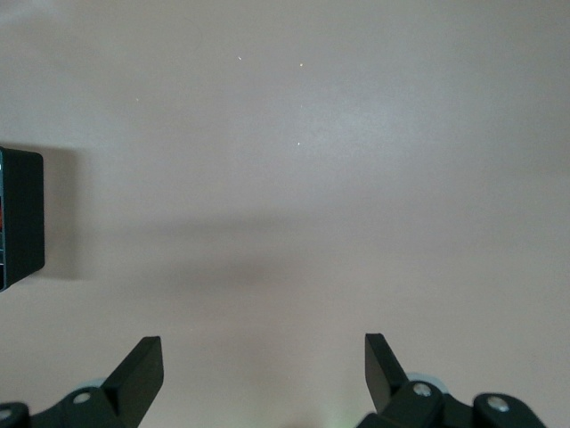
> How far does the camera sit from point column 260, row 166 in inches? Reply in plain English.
The depth is 24.7 in.
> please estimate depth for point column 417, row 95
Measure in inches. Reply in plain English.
23.5 in, roughly.
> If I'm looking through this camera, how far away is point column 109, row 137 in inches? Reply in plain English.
Its depth is about 24.9 in.
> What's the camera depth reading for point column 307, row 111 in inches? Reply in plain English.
I'd estimate 24.0 in.
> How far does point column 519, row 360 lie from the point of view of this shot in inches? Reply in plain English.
It's 26.1 in away.
